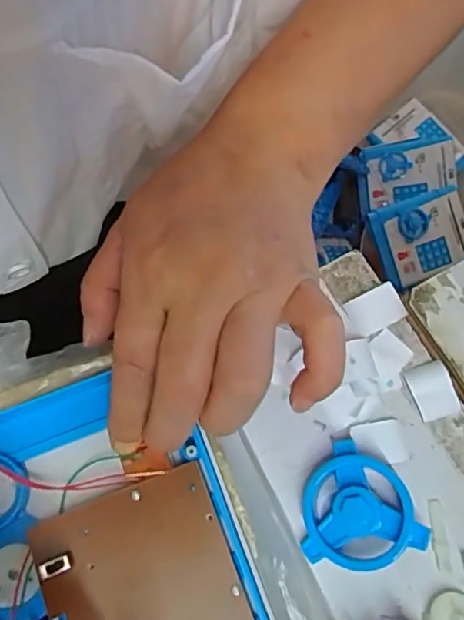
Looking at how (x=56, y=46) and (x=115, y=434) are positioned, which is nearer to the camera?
(x=56, y=46)

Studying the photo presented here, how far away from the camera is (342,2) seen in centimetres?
23.8

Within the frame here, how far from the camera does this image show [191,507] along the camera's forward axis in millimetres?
238

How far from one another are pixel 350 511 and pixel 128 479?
0.099m

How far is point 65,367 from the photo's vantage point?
0.836 ft

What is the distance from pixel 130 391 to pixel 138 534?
0.059 meters

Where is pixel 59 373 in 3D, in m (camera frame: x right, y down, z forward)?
(-0.077, 0.029, 0.255)

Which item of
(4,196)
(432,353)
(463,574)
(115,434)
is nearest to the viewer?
(4,196)

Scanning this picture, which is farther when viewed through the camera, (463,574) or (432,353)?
(432,353)

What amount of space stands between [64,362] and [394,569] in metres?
0.179

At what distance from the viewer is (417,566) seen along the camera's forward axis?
10.66 inches

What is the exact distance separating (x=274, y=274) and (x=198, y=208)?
0.040m

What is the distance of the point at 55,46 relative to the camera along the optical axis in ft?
0.612

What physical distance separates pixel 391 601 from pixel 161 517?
0.380 ft

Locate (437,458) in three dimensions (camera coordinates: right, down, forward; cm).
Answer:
(10.0, 7.2, 28.5)

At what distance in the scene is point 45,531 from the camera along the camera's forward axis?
9.15 inches

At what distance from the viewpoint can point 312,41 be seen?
241 millimetres

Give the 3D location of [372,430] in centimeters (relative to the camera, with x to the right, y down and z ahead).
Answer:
(6.9, 5.9, 28.5)

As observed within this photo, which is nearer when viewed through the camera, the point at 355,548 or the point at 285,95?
the point at 285,95

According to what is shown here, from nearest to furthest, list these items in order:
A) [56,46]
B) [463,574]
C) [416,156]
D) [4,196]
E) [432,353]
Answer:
[56,46], [4,196], [463,574], [432,353], [416,156]

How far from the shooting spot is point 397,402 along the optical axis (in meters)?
0.291

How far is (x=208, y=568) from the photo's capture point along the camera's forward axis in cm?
23.2

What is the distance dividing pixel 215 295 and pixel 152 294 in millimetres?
25
